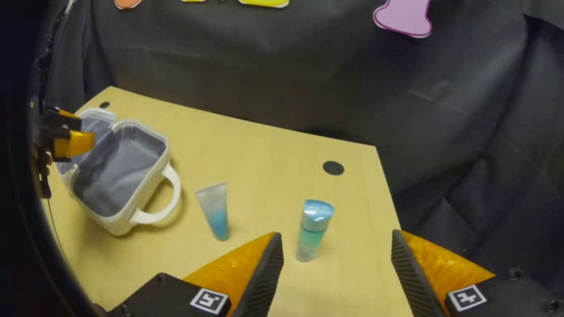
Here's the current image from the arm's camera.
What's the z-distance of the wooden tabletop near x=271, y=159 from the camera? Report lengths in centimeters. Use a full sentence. From where the picture was taken, the wooden tabletop near x=271, y=159 is about 67.6 cm away.
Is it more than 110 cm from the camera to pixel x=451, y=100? No
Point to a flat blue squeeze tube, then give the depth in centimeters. x=215, y=211, 39.3 cm
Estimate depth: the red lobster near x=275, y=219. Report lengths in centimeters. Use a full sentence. This photo doesn't show any red lobster.
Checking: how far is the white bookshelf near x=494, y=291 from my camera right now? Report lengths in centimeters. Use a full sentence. The camera can't see the white bookshelf from here.
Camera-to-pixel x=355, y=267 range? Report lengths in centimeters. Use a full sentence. Measured from the camera, pixel x=355, y=267 is 44.1 cm away.
